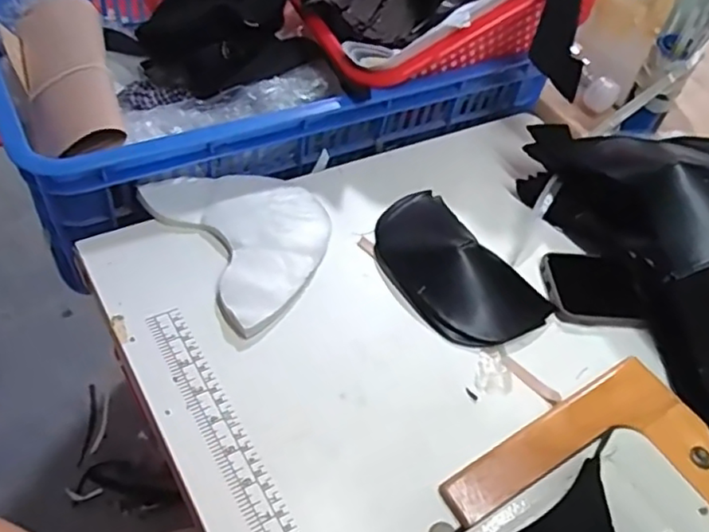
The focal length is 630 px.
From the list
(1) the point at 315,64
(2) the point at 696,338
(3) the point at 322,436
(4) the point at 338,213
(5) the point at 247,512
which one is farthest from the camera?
(1) the point at 315,64

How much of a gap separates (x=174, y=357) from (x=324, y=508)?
155 mm

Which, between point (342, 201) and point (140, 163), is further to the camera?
point (342, 201)

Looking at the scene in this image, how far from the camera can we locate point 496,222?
1.964 ft

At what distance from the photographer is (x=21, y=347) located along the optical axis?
125.7 cm

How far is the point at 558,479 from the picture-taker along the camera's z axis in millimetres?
428

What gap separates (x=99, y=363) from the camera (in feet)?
4.058

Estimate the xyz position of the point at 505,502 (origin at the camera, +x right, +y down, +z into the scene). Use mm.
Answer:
(100, 158, 418)

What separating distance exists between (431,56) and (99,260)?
36.1cm

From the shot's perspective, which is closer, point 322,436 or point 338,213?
point 322,436

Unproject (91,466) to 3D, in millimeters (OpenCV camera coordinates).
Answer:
(-465, 354, 1110)

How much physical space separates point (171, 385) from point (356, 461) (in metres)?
0.141

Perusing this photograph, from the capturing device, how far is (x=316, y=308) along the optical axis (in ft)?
1.665

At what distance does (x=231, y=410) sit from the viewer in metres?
0.441

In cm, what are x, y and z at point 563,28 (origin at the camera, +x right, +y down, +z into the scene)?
(19.6, -22.3, 58.8)

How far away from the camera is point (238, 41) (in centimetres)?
64.4

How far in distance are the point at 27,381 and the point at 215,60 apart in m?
0.886

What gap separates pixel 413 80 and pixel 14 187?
123.1 cm

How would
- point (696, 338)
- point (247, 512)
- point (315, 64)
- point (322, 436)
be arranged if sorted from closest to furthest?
point (247, 512) < point (322, 436) < point (696, 338) < point (315, 64)

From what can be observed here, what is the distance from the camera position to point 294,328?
1.616ft

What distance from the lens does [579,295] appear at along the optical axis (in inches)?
21.73

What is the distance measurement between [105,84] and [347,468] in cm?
41.3

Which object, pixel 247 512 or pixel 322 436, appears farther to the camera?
pixel 322 436
